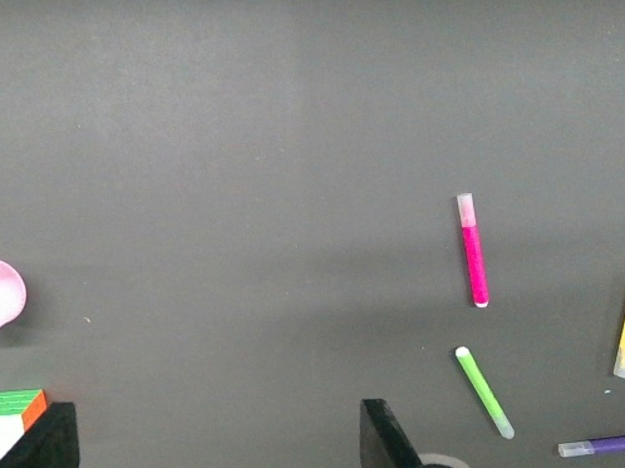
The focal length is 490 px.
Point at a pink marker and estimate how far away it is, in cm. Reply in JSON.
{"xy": [466, 200], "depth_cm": 53.1}
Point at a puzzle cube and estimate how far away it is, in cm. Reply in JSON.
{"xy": [3, 419], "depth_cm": 54.6}
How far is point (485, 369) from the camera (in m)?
0.575
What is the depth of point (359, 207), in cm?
53.9
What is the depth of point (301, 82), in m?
0.513
